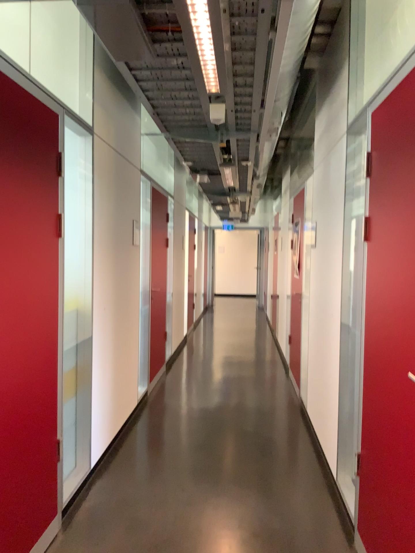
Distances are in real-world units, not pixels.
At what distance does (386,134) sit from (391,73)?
0.24 meters

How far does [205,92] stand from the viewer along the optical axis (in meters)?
2.48

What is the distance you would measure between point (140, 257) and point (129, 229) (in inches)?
18.8

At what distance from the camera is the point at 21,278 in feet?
6.79

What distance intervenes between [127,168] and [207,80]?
1632mm

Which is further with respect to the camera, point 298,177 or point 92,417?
point 298,177

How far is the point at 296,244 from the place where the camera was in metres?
4.69

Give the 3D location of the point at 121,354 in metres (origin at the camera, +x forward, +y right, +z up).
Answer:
(3.68, -0.69, -0.63)

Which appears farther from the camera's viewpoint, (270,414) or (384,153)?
(270,414)

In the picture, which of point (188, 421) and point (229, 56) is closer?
point (229, 56)

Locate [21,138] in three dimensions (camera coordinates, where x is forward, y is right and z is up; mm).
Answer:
(2014, -812, 594)

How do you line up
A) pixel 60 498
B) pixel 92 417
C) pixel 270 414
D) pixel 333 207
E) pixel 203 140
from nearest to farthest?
pixel 60 498 → pixel 92 417 → pixel 333 207 → pixel 203 140 → pixel 270 414

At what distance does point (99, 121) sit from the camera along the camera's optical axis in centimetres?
266

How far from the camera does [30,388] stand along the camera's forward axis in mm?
2109

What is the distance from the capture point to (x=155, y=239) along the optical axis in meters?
4.75

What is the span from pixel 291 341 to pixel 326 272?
1.48m

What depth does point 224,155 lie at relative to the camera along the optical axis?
4320mm

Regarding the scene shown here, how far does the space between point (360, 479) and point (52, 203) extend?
1.96 m

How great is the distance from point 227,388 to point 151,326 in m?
1.06

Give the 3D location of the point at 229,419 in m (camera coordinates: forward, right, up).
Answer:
(4.18, 0.19, -1.30)

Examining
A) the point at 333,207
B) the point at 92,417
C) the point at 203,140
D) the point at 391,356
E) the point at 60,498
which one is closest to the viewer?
the point at 391,356

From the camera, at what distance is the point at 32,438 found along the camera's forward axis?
2.11 m

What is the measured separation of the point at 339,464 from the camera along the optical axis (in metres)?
2.50
